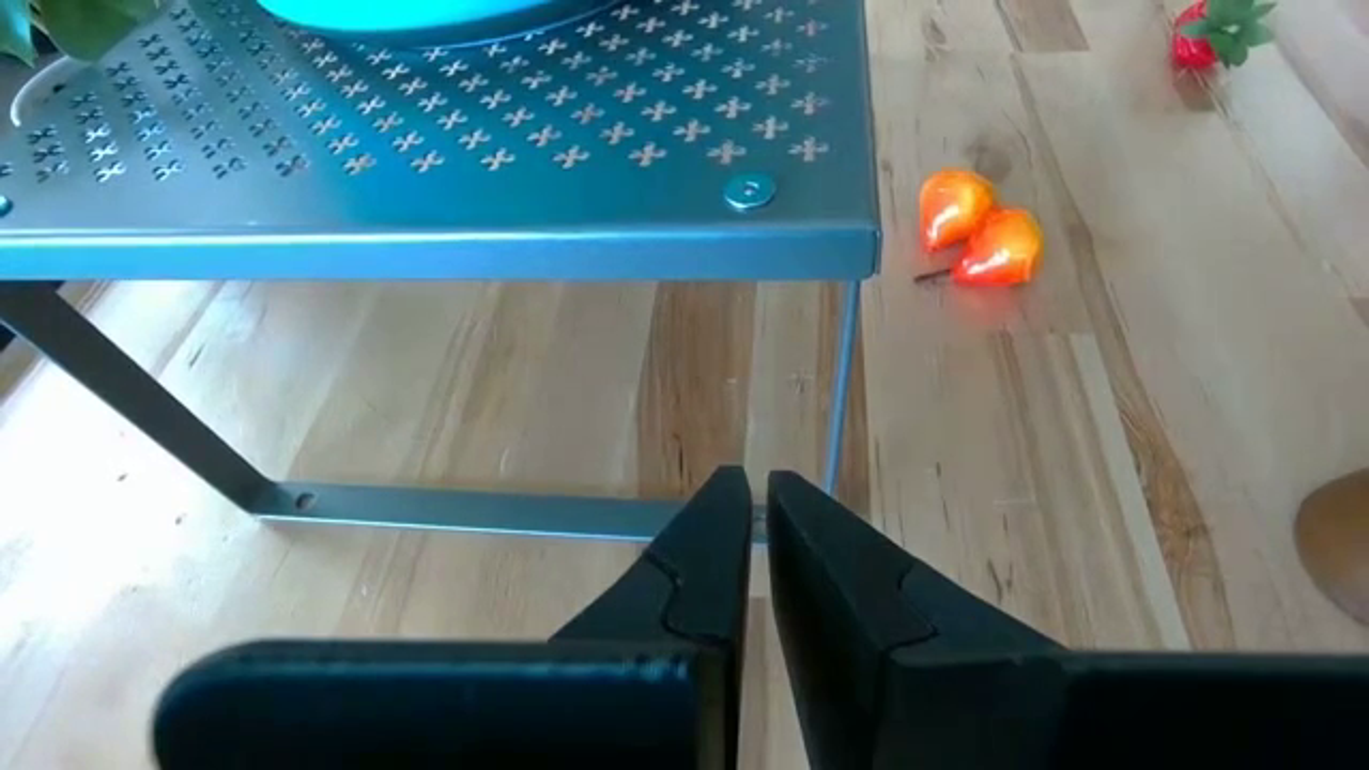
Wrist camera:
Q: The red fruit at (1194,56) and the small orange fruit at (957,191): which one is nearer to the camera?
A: The small orange fruit is nearer the lens.
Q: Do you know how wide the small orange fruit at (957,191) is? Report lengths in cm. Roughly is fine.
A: My estimate is 3 cm.
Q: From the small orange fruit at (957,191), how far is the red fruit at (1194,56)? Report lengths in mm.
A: Roughly 192 mm.
